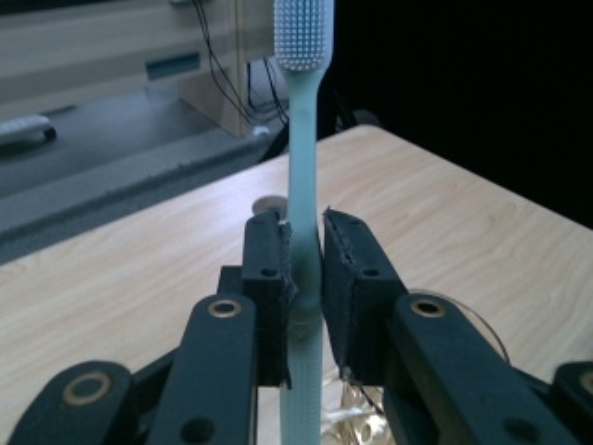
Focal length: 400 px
Operator: Checking: how far is the spot at (254,241) from my camera right now?
[A] 31.4 centimetres
[B] 16.9 centimetres
[C] 9.1 centimetres
[D] 4.9 centimetres
Robot: C
Operator: For this photo, is the spot at (99,149) or the mint-green plastic toothbrush near (302,167) closer to the camera?
[A] the mint-green plastic toothbrush near (302,167)
[B] the spot at (99,149)
Robot: A
Operator: Report the point-to-point distance between the spot at (84,306) and the spot at (254,241).
[A] 31.0 centimetres
[B] 61.0 centimetres
[C] 8.0 centimetres
[D] 15.8 centimetres
Robot: A
Operator: How far apart are the spot at (99,149) and the mint-green plastic toothbrush near (302,167) in real space, point to point?
[A] 186.7 centimetres
[B] 112.7 centimetres
Robot: A
Operator: Estimate depth: the spot at (126,82).
[A] 51.1 centimetres
[B] 228.9 centimetres
[C] 138.9 centimetres
[D] 84.3 centimetres
Robot: C
